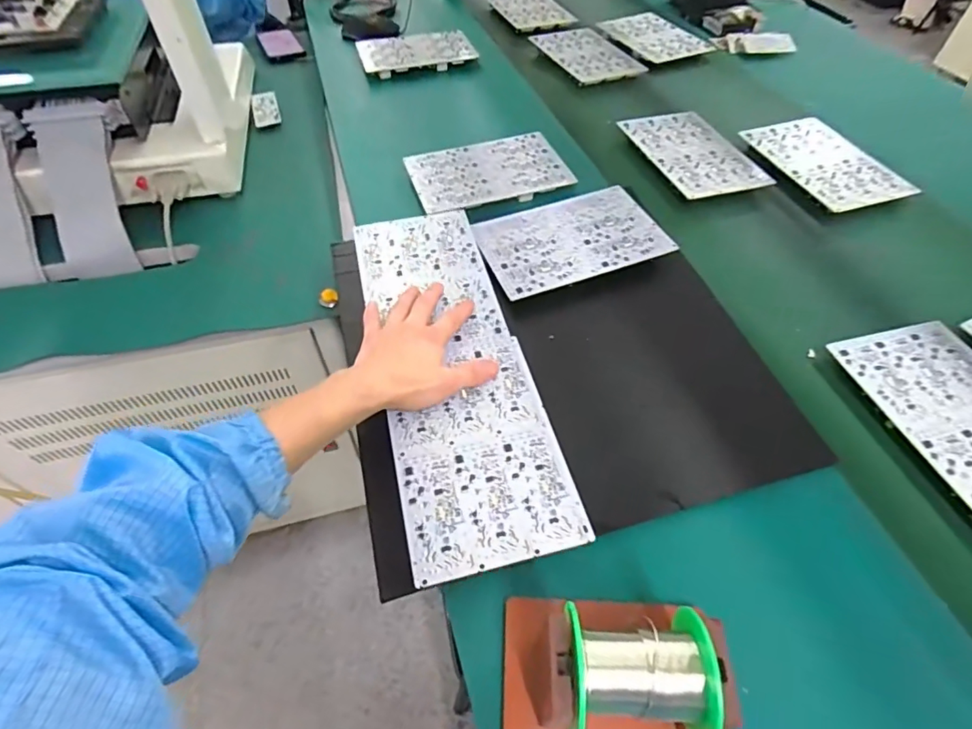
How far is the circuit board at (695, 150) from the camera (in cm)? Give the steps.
Edge pixels: (616, 124), (775, 183)
Real size ≈ 24.4 cm
Apparent size = √((775 - 616)² + (183 - 124)²) = 170 px
Focal length ≈ 500 px
Depth = focal length · real size / apparent size = 500 · 24.4 / 170 = 71.8 cm
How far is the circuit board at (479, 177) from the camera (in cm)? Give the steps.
Edge pixels: (413, 188), (562, 160)
Real size ≈ 21.0 cm
Apparent size = √((562 - 413)² + (188 - 160)²) = 152 px
Depth = focal length · real size / apparent size = 500 · 21.0 / 152 = 69.1 cm
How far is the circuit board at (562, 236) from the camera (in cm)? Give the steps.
Edge pixels: (490, 268), (653, 219)
Real size ≈ 20.2 cm
Apparent size = √((653 - 490)² + (268 - 219)²) = 170 px
Depth = focal length · real size / apparent size = 500 · 20.2 / 170 = 59.4 cm
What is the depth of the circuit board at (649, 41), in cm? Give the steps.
Edge pixels: (596, 24), (716, 49)
Real size ≈ 23.7 cm
Apparent size = √((716 - 596)² + (49 - 24)²) = 123 px
Depth = focal length · real size / apparent size = 500 · 23.7 / 123 = 96.3 cm
